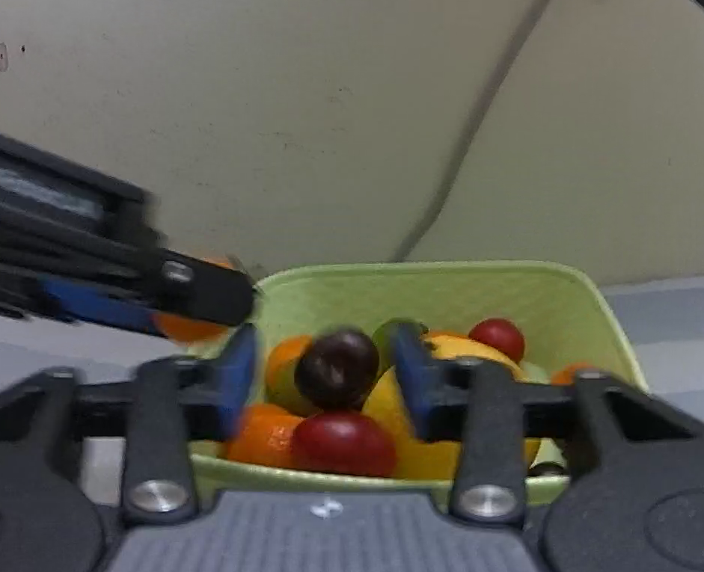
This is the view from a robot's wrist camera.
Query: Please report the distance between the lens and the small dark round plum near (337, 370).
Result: 0.190m
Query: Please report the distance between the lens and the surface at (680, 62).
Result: 0.308m
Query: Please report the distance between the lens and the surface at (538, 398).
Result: 0.090m
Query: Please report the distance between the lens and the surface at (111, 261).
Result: 0.108m
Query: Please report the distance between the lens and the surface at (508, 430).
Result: 0.077m
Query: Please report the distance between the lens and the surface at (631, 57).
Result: 0.315m
